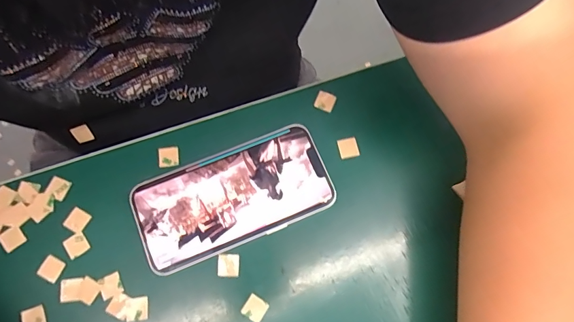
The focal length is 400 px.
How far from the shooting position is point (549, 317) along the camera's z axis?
216 mm

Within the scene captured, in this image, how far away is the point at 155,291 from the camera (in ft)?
0.94

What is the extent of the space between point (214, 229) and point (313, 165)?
89 mm

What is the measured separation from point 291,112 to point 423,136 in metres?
0.11

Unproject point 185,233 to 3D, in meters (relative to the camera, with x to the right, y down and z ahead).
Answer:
(-0.075, 0.053, 0.291)

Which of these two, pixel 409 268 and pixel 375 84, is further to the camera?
pixel 375 84

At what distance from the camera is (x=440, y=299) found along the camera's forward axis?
287mm

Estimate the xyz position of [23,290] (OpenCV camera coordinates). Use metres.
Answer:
(-0.189, 0.093, 0.285)

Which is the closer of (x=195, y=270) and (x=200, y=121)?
(x=195, y=270)

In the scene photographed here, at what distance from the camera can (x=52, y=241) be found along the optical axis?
0.29 metres

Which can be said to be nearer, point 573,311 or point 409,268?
point 573,311

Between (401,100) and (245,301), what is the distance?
0.20 metres

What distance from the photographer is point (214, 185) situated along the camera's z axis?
0.30 meters

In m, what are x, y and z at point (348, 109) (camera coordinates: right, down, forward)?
(0.051, -0.043, 0.329)

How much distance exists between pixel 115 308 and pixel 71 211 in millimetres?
81

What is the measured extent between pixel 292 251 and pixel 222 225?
0.06 meters

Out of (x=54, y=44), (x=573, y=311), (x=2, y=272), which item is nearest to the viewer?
(x=573, y=311)

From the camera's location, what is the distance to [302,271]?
29.4 cm

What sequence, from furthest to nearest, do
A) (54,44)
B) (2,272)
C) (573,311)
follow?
1. (2,272)
2. (54,44)
3. (573,311)

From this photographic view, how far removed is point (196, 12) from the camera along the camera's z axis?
0.834 feet

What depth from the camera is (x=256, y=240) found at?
0.30 meters

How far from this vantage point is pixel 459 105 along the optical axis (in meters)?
0.24

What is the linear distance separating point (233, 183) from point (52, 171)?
0.470 feet
